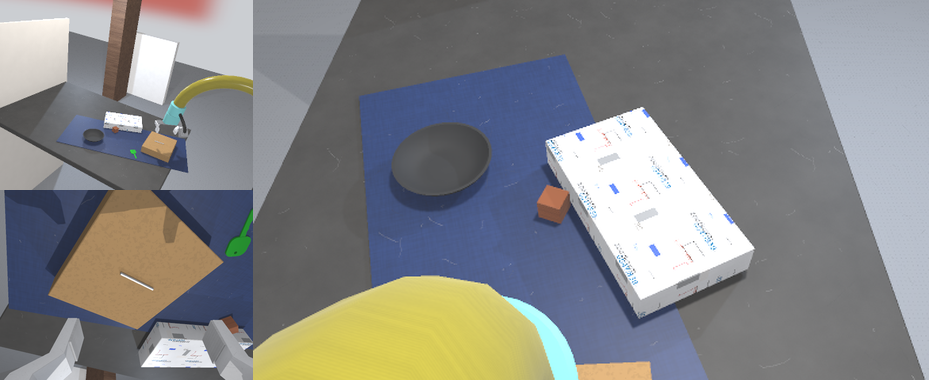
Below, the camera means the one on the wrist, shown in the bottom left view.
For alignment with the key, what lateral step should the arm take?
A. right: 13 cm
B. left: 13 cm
A
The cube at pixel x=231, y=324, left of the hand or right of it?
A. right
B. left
A
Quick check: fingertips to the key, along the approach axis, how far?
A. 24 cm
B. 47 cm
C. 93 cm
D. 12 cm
D
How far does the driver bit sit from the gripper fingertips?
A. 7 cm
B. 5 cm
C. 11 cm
A
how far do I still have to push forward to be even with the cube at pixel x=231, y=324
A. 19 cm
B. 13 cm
B
